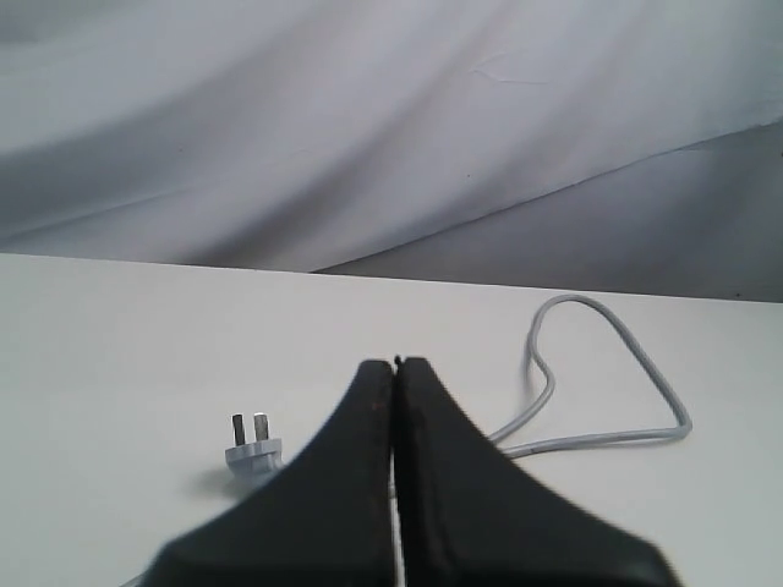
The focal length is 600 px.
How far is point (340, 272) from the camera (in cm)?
98.1
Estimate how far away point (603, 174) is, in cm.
96.4
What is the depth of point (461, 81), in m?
0.884
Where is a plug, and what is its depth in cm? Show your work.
Location: (253, 464)
Edges: (225, 452), (281, 449)
Size in the image = √((281 − 225)² + (452 − 449)²) = 56 px
True size ≈ 3.6 cm
Distance = focal length × true size / size in the image = 600 × 3.6 / 56 = 38.6 cm
